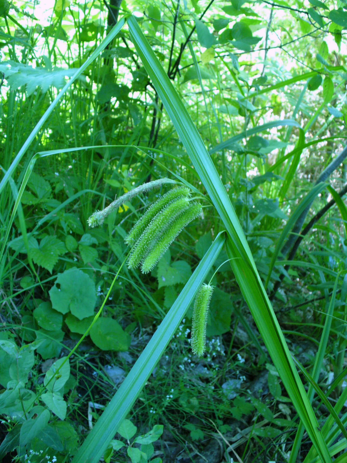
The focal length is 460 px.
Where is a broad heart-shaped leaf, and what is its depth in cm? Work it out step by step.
Position in the image: (74, 293)
Endpoints: (61, 273), (87, 316)
Apparent size = sqrt((87 - 61)**2 + (316 - 273)**2) = 50 px
Physical size ~ 4.7 cm
Depth = focal length * physical size / apparent size = 460 * 4.7 / 50 = 43.2 cm
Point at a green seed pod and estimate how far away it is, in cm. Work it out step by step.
Position in the image: (155, 230)
Endpoints: (127, 267), (183, 197)
Apparent size = sqrt((183 - 127)**2 + (267 - 197)**2) = 90 px
Physical size ~ 5.0 cm
Depth = focal length * physical size / apparent size = 460 * 5.0 / 90 = 25.6 cm
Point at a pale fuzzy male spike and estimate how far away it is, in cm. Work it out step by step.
Position in the image: (124, 198)
Endpoints: (88, 222), (170, 178)
Apparent size = sqrt((170 - 88)**2 + (222 - 178)**2) = 93 px
Physical size ~ 5.0 cm
Depth = focal length * physical size / apparent size = 460 * 5.0 / 93 = 24.7 cm
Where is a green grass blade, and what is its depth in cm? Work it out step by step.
Position in the image: (293, 223)
Endpoints: (265, 286), (321, 182)
Apparent size = sqrt((321 - 265)**2 + (286 - 182)**2) = 118 px
Physical size ~ 10.5 cm
Depth = focal length * physical size / apparent size = 460 * 10.5 / 118 = 40.9 cm
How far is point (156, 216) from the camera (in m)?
0.258
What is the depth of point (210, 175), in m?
0.261
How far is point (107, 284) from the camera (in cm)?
48.6
